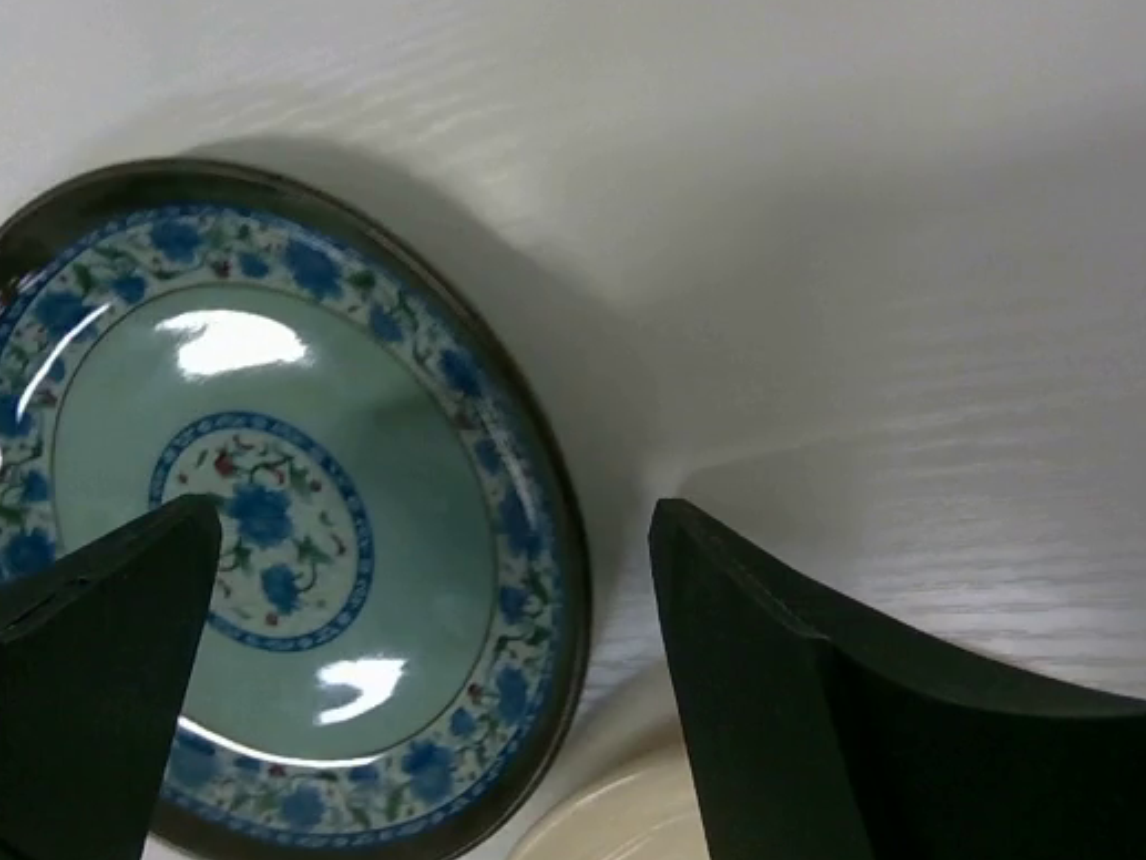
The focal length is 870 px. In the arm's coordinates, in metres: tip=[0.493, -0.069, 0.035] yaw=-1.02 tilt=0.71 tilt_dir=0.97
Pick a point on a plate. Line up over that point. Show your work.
Plate: pixel (171, 329)
Spot straight below the gripper: (460, 491)
Offset right in the picture ≈ -0.062 m
Offset up in the picture ≈ 0.027 m
Picture right, in the arm's axes = (cos(yaw), sin(yaw)) = (cos(-1.02), sin(-1.02)) = (0.523, -0.852)
Picture up, in the arm's axes = (-sin(yaw), cos(yaw)) = (0.852, 0.523)
Move = offset right · picture right + offset up · picture up = -0.062 · (0.523, -0.852) + 0.027 · (0.852, 0.523) = (-0.009, 0.067) m
New position = tip + move = (0.493, -0.069) + (-0.009, 0.067) = (0.484, -0.002) m
Distance to move = √((-0.009)² + 0.067²) = 0.068 m
Already lined up (within 0.02 m)? 0.068 ≥ 0.02, so no
